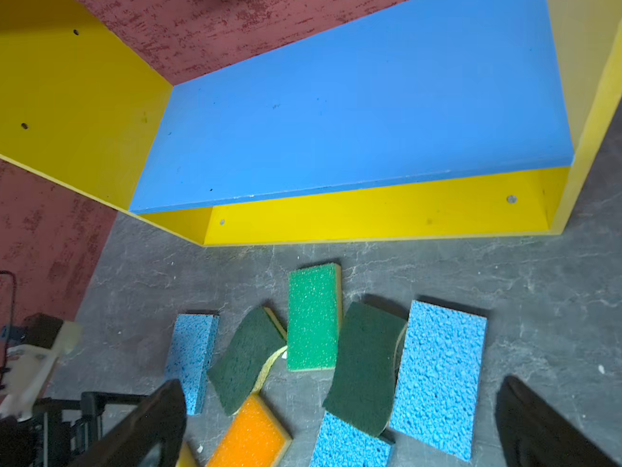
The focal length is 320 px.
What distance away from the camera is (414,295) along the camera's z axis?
1.184 ft

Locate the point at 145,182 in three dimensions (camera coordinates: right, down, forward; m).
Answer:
(-0.223, -0.066, 0.449)

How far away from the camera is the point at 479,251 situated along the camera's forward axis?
1.115ft

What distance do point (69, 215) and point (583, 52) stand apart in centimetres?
87.7

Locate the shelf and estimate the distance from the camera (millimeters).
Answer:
(378, 216), 404 millimeters

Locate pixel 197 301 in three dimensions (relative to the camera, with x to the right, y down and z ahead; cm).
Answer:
(-17.9, 9.9, 53.1)

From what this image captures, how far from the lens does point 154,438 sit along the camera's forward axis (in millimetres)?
86

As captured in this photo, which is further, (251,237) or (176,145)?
(251,237)

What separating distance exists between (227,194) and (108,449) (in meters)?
0.30

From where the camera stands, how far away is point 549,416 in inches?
2.88

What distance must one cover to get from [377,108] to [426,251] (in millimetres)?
170

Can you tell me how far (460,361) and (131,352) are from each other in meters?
0.52

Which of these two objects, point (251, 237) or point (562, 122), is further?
point (251, 237)

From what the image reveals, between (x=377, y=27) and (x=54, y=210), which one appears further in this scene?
(x=54, y=210)

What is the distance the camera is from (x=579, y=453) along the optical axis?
63 mm

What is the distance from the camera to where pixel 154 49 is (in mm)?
682

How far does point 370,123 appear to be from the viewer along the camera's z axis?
0.29 m

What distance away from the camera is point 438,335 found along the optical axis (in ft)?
1.05
